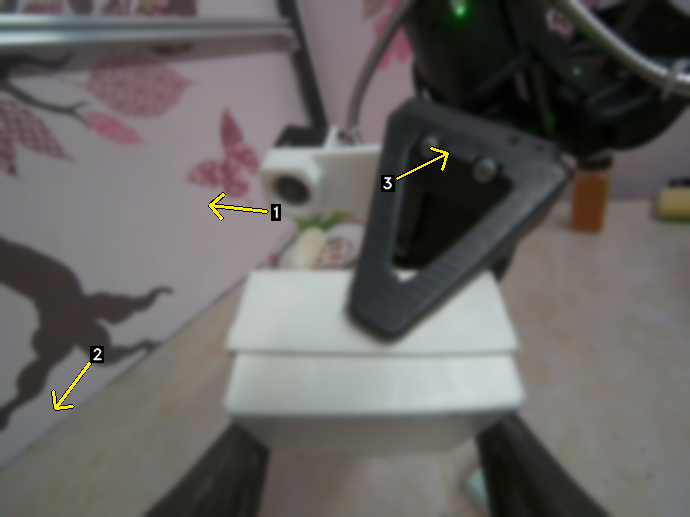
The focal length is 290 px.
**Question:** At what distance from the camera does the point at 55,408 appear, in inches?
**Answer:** Roughly 17.2 inches

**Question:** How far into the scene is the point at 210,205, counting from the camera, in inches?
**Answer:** Roughly 22.8 inches

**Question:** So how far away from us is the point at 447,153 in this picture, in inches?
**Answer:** Roughly 3.7 inches

